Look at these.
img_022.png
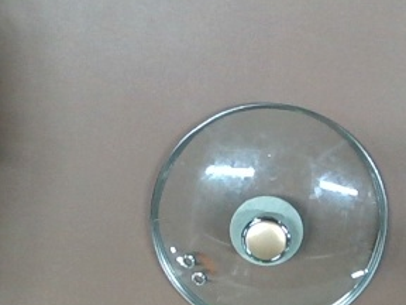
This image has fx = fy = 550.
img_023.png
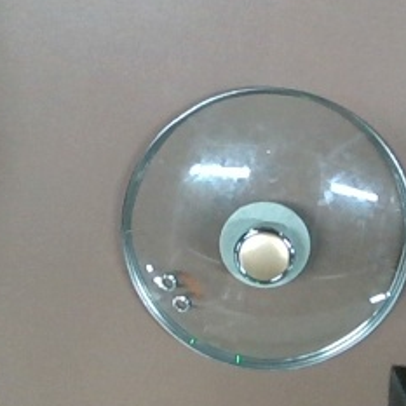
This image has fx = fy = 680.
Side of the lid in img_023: right.
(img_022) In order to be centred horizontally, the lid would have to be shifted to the left.
